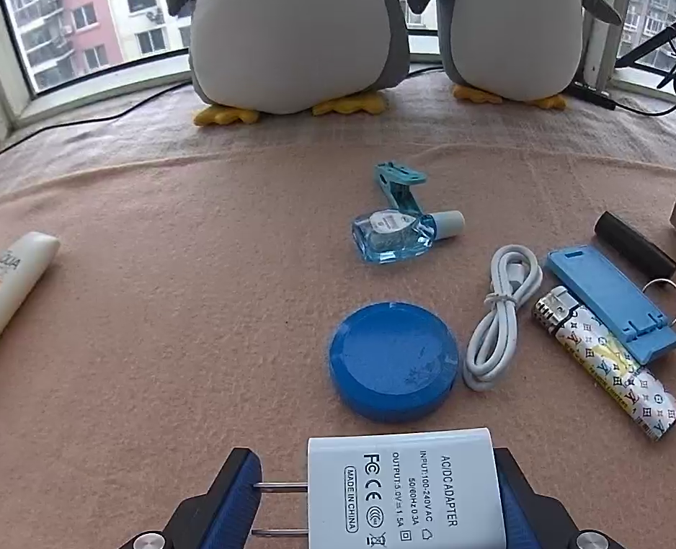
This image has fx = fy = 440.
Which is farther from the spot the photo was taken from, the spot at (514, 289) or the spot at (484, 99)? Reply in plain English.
The spot at (484, 99) is the more distant one.
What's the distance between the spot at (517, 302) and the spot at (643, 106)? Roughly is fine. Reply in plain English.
Just about 36 cm.
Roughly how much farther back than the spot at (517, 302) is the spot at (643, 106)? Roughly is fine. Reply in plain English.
Looks like 19 cm.
